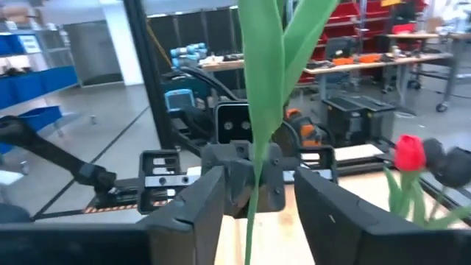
The end effector reaches the long leaf at 259,15 with its fingertips after moving 0 inches to the left, 3 inches up and 1 inch forward.
Measured sideways from the fingers, the position of the black tulip at 436,155 is 9 inches to the right.
Relative to the jaws, the side-to-side position of the red tulip at 409,155 is 8 inches to the right.
Measured along the approach axis, the fingertips are short of the red tulip at 409,155 by 7 inches.
Measured along the approach axis, the fingertips are short of the black tulip at 436,155 by 6 inches.
